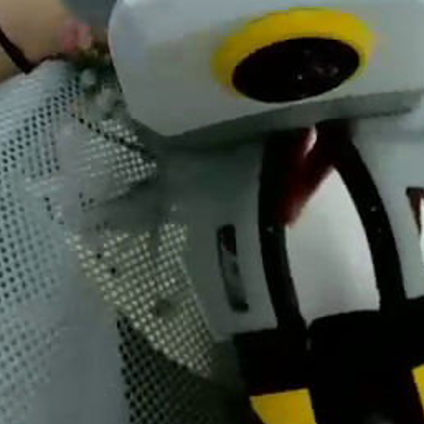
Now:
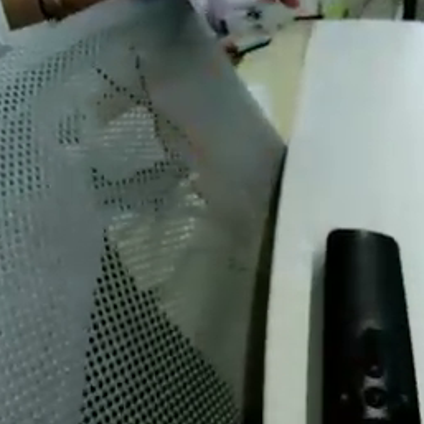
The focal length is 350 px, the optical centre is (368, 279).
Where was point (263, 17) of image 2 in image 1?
hidden
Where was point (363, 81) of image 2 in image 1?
hidden
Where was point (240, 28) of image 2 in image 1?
hidden
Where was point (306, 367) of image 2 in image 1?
out of view
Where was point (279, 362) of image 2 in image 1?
out of view
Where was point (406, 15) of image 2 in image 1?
out of view
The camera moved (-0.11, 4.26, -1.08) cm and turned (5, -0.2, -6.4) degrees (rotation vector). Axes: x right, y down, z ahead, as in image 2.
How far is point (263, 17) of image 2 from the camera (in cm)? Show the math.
Match in image 1: hidden, so can't triangulate
Depth ~ 287.9 cm
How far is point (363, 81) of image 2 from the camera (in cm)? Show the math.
Match in image 1: hidden, so can't triangulate
Depth ~ 32.5 cm
